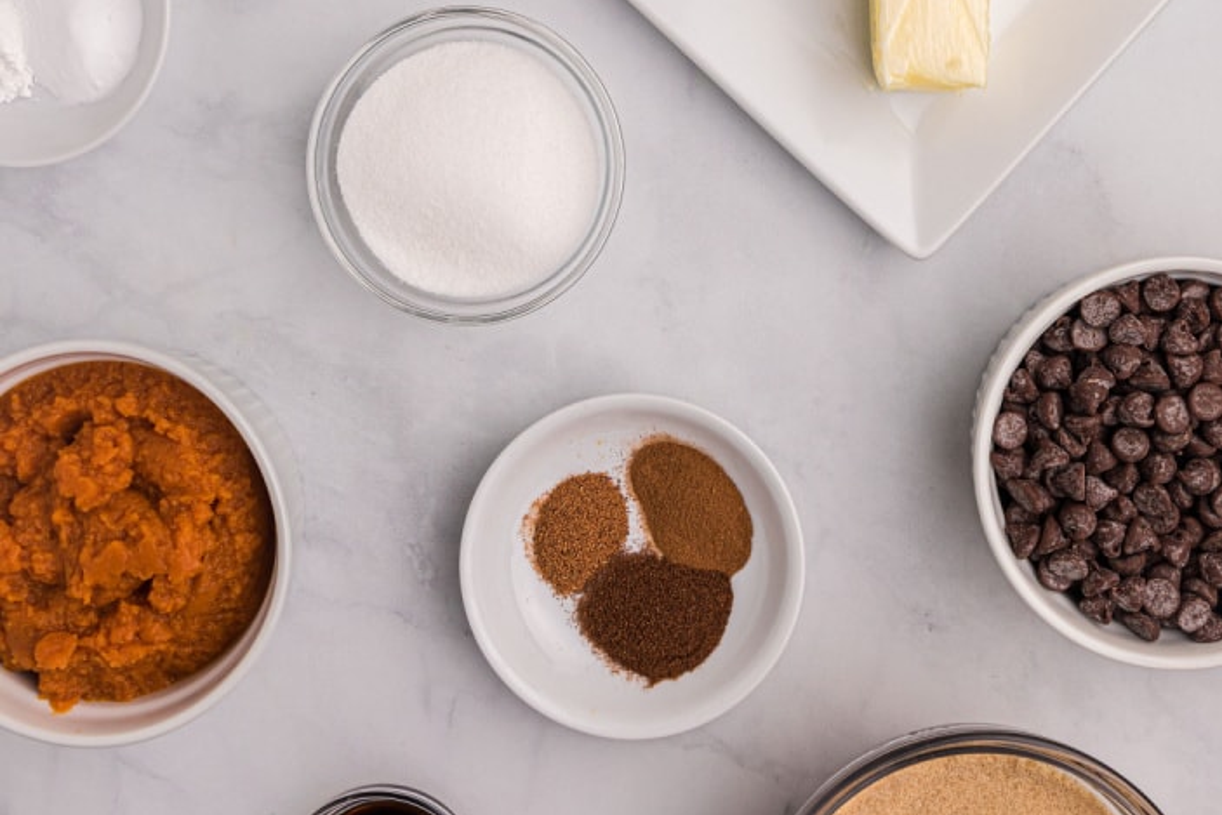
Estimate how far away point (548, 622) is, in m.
0.813
